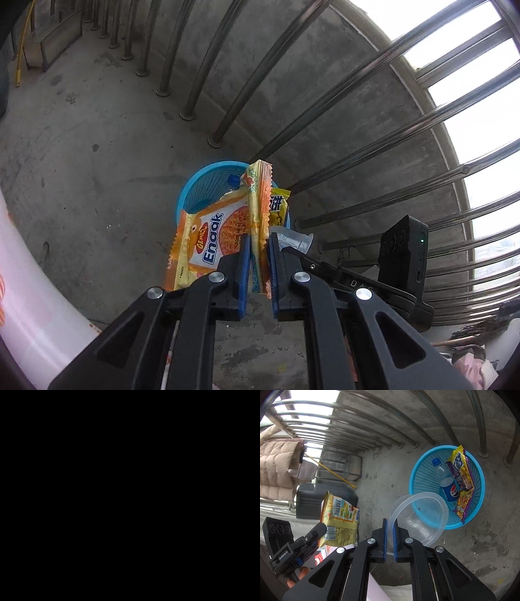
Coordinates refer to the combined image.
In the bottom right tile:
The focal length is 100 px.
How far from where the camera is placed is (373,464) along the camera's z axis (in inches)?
39.04

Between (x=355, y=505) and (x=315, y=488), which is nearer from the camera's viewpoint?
(x=315, y=488)

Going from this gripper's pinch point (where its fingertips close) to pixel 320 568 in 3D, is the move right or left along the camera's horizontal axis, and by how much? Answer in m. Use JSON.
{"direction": "left", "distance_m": 0.048}

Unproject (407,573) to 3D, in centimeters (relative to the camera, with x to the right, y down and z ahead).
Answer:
(12.8, 53.0, 55.0)

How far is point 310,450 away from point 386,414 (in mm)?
1324

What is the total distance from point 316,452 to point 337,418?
99.8cm

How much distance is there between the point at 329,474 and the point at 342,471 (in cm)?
22.4

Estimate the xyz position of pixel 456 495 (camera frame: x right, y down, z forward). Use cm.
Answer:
(21.6, -0.7, 26.9)

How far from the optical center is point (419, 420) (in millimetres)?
460

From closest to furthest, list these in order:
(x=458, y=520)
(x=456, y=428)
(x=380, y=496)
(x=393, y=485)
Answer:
(x=458, y=520) → (x=456, y=428) → (x=393, y=485) → (x=380, y=496)

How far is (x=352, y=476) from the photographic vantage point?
3.927 ft

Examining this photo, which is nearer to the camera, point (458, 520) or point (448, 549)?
point (458, 520)

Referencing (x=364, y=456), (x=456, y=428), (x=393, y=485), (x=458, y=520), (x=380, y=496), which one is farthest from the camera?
(x=364, y=456)

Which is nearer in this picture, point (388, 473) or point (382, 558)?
point (382, 558)

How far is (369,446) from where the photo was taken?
0.997 meters

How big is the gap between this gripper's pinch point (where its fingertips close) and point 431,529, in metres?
0.068

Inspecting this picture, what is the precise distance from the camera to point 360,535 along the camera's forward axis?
1133mm

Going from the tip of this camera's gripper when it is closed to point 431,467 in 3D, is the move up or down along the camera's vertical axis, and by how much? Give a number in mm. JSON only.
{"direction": "up", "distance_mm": 150}

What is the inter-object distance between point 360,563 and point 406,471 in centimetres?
63.5

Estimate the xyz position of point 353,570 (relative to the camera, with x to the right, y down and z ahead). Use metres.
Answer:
(-0.022, 0.044, 0.046)

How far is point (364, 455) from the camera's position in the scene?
4.006ft

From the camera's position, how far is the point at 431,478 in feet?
1.201

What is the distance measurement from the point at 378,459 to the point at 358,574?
971mm

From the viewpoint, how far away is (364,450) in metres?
1.238

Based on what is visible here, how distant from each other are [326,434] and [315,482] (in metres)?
0.830

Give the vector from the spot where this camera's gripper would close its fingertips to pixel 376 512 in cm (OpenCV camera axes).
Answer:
(-12.0, 10.2, 75.6)

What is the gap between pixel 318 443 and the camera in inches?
40.11
